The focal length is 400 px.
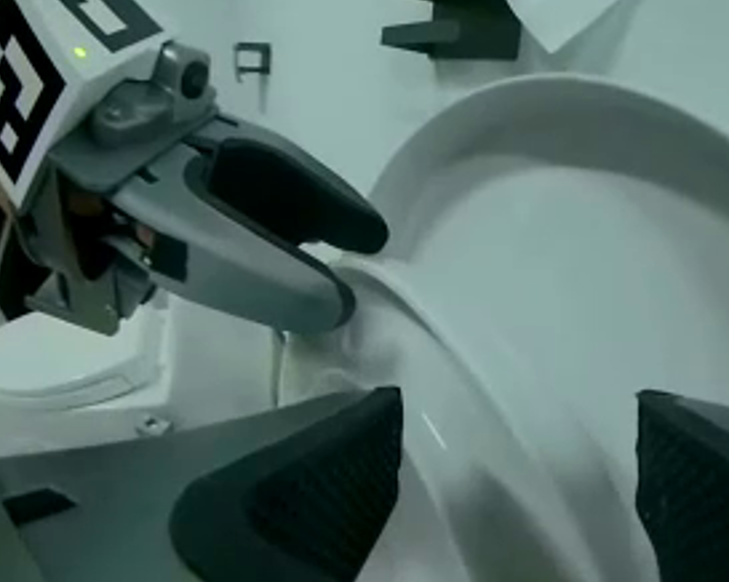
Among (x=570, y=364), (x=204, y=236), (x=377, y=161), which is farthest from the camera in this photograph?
(x=377, y=161)

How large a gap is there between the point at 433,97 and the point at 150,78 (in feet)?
1.376

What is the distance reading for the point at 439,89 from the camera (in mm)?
488

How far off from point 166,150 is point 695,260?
0.708 feet

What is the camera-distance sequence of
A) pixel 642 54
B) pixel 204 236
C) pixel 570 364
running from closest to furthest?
pixel 204 236, pixel 570 364, pixel 642 54

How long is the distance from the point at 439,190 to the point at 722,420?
0.692 feet

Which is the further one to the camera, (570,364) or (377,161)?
(377,161)

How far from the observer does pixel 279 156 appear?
0.683 feet

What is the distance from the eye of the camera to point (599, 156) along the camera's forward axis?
0.143 meters

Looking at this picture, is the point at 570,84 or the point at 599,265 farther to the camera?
the point at 599,265

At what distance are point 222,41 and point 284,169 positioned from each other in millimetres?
2503

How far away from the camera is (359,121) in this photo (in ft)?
2.368

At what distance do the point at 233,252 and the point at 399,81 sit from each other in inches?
20.84

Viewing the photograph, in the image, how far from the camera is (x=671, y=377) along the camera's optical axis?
0.129 m

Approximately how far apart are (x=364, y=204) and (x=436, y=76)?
37.5 cm

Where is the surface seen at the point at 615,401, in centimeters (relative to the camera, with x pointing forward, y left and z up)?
(15.6, -10.4, -5.5)

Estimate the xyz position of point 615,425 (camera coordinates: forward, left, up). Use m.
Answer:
(0.157, -0.104, -0.066)

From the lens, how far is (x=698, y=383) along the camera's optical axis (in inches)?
4.66

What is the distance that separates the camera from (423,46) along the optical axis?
0.427 meters

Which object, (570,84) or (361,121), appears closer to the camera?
(570,84)

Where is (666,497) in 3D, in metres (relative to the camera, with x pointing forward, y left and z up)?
(0.073, -0.062, -0.052)

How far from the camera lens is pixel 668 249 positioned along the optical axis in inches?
4.84

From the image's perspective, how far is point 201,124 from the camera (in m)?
0.193
